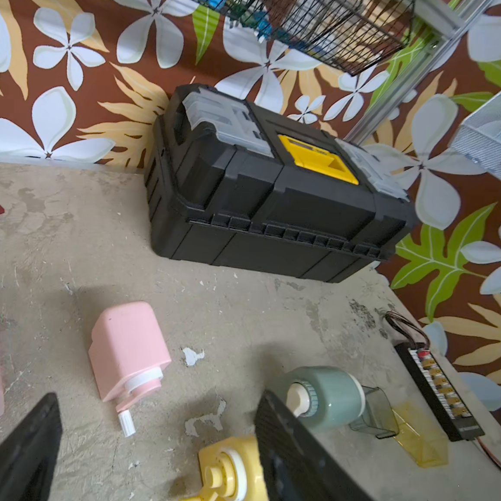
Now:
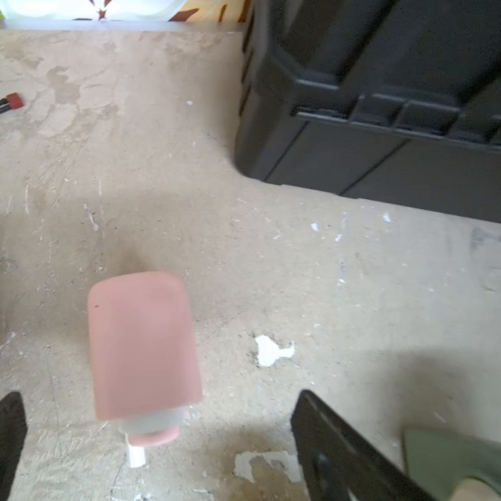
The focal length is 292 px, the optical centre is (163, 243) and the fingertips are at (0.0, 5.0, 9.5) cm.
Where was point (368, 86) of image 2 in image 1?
[216, 210]
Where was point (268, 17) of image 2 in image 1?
[169, 177]
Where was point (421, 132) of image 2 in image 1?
[239, 230]
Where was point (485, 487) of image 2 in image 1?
[300, 385]
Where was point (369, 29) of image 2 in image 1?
[214, 188]
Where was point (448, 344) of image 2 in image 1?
[276, 338]
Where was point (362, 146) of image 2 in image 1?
[217, 237]
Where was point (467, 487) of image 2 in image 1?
[293, 387]
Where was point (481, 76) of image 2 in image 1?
[254, 207]
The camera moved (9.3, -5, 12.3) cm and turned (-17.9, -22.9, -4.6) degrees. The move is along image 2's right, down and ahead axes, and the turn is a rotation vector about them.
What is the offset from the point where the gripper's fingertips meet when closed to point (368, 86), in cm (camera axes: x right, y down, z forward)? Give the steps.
Match in image 1: (216, 210)
Lens distortion: small, but non-square pixels can throw off triangulation
Depth ≈ 15.7 cm
Right of the camera ≈ 11.1 cm
Down from the camera ≈ -8.0 cm
Offset = (right, down, depth) - fingertips = (11.1, -8.0, 15.7) - (0.0, 5.0, 9.5) = (11.1, -13.0, 6.2) cm
If I closed now, would that point be between the fingertips? no
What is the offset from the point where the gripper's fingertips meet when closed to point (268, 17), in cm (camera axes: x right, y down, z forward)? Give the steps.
Match in image 1: (169, 177)
Lens distortion: small
Corrected for the turn = (169, 177) rotated by (17.9, 22.9, 4.6) degrees = (316, 61)
Parallax in x = 316 - 268 = 48 px
Pixels from centre = 316 - 163 = 153 px
Depth = (focal length * move right - pixels from centre * move ahead) / parallax = (292 * 9.3 - 153 * 12.3) / 48 = (2715.6 - 1881.9) / 48 = 833.7 / 48 = 17.4 cm
Right of the camera ≈ 6.4 cm
Down from the camera ≈ -12.6 cm
Offset = (right, down, depth) - fingertips = (6.4, -12.6, 17.4) - (0.0, 5.0, 9.5) = (6.4, -17.6, 7.9) cm
If I closed now, would that point be between the fingertips? no
